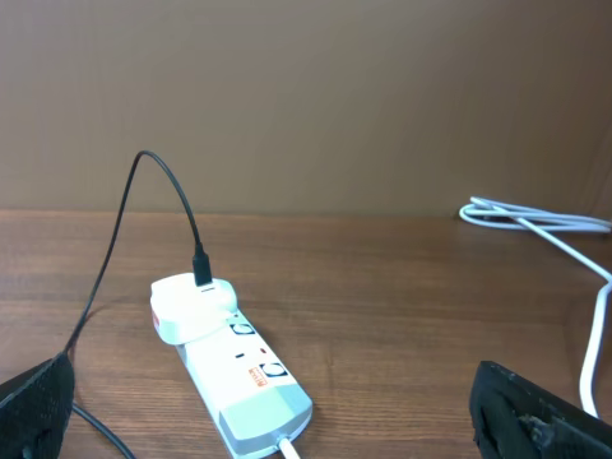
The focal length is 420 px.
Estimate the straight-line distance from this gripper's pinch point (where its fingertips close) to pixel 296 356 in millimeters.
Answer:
279

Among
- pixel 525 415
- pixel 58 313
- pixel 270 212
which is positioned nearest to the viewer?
pixel 525 415

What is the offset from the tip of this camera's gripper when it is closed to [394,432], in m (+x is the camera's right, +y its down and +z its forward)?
(0.071, 0.111, 0.206)

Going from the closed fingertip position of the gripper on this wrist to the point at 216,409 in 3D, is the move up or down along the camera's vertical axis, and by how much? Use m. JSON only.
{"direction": "down", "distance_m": 0.091}

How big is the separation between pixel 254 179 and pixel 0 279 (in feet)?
1.126

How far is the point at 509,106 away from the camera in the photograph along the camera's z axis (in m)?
0.594

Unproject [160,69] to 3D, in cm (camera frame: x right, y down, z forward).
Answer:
(-19.2, -21.0, 52.8)

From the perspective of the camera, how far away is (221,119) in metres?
0.566

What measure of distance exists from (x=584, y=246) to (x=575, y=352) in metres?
0.259

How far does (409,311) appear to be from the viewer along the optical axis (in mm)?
434

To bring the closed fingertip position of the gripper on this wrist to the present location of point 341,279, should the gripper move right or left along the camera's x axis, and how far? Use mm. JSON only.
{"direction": "right", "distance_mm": 47}

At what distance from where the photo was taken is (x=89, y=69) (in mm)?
519

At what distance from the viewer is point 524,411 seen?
0.079 metres

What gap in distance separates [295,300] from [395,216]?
0.282 meters

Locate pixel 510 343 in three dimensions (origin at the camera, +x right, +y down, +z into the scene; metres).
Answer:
(0.190, 0.106, 0.400)

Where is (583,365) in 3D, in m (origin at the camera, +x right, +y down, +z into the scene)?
(0.236, 0.116, 0.372)

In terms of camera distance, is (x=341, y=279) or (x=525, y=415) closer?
(x=525, y=415)

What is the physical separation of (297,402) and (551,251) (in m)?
0.445

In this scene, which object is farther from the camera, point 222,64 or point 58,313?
point 222,64

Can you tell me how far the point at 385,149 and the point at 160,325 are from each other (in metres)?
0.413

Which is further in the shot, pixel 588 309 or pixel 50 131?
pixel 50 131

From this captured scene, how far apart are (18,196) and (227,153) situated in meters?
0.327

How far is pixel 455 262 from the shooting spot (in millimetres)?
536

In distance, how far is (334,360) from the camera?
1.187 feet

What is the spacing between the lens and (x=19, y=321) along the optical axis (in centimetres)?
37.2

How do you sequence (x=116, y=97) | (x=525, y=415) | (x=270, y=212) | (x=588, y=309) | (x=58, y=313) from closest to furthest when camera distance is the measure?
1. (x=525, y=415)
2. (x=58, y=313)
3. (x=588, y=309)
4. (x=116, y=97)
5. (x=270, y=212)

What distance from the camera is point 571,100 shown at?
59.7 cm
